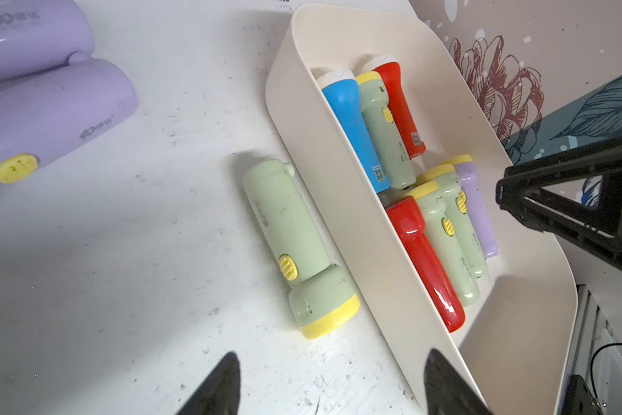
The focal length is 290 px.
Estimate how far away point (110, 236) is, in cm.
17.2
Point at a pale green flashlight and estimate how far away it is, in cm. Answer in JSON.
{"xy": [295, 239], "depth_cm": 20.2}
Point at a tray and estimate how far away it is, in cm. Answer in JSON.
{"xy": [299, 132], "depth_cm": 23.7}
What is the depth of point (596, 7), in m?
0.445
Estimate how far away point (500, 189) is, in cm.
19.0
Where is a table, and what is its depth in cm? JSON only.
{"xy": [120, 293], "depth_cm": 16.6}
